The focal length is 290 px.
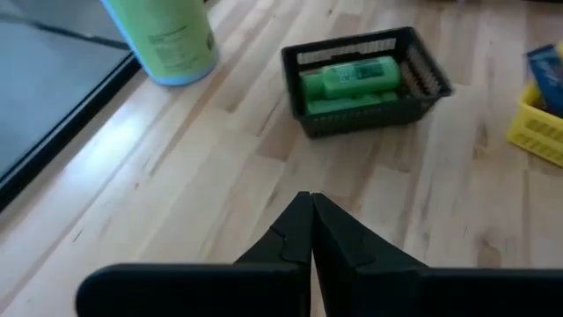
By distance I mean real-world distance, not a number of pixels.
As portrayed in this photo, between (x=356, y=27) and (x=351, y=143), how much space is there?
21.4 cm

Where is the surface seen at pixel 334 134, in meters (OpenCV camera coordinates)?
(0.057, -0.030, 0.316)

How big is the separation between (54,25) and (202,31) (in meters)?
2.867

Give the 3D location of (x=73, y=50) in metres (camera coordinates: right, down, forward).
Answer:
(-1.588, -0.836, 2.134)

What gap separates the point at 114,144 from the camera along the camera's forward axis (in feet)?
1.148

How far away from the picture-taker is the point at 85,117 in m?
0.374

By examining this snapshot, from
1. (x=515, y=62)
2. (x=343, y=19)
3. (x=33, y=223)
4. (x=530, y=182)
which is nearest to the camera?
(x=530, y=182)

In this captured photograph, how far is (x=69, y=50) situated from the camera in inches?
84.28

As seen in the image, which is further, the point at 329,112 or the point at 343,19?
the point at 343,19

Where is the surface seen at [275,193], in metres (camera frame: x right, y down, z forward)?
(-0.008, 0.032, 0.289)

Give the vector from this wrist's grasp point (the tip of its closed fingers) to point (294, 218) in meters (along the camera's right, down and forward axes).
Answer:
(-0.007, -0.003, -0.029)

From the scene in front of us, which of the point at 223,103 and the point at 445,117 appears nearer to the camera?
the point at 445,117

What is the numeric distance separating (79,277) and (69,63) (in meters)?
2.386

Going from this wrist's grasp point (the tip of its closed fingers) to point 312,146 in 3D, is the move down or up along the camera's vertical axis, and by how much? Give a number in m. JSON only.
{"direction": "up", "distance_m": 0.035}

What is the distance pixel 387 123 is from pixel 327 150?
0.232 feet

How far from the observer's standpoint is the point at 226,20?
1.551 ft

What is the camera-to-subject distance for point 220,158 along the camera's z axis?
0.322 meters

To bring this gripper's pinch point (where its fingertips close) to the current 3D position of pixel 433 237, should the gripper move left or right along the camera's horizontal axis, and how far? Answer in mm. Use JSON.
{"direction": "right", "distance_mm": 122}

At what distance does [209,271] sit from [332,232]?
0.044 metres

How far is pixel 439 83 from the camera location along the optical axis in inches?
11.08

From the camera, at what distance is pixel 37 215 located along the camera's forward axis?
0.307 metres

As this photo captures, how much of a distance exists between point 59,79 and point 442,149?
8.028 ft

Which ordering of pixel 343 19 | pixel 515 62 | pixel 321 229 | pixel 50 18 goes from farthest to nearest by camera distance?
pixel 50 18 → pixel 343 19 → pixel 515 62 → pixel 321 229

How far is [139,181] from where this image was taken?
1.036 ft

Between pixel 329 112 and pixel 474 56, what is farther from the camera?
pixel 474 56

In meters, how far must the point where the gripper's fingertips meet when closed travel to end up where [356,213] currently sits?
0.172

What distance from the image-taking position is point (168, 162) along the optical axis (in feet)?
1.069
